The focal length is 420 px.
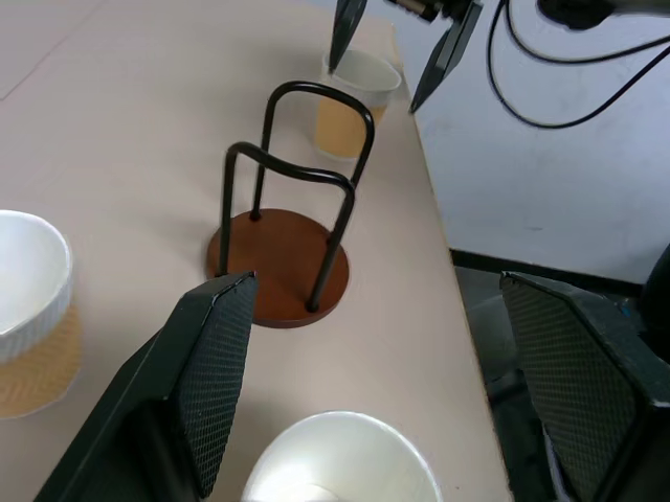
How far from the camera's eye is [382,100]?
0.35 m

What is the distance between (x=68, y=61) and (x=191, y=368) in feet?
1.54

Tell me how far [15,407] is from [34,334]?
65mm

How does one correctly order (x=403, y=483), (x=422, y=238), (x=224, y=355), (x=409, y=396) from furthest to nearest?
(x=422, y=238)
(x=409, y=396)
(x=403, y=483)
(x=224, y=355)

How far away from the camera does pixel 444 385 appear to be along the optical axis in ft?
0.93

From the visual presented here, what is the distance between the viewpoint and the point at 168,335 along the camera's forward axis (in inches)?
2.67

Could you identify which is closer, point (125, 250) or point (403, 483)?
point (403, 483)

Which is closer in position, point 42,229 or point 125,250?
point 42,229

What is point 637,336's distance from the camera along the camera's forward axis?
0.07 meters

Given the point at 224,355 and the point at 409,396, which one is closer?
the point at 224,355

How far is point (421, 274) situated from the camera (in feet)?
1.12

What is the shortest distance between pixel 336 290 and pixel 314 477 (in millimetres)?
125

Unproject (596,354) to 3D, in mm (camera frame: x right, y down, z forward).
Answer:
(43, 17, 67)

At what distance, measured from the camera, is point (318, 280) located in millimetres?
258

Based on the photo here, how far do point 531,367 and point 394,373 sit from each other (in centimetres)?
19.8

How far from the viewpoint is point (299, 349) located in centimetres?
27.2

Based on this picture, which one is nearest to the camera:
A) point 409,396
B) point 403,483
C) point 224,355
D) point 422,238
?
point 224,355

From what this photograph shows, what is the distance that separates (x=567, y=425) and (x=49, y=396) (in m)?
0.24

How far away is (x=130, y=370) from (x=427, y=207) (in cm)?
35.6

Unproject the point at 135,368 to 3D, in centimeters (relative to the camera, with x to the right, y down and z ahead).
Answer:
(-3.1, 1.8, 6.3)

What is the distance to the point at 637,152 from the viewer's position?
961 millimetres

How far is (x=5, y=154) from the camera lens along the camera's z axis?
31.3 centimetres

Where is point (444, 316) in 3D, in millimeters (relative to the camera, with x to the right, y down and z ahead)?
(84, 50, 320)
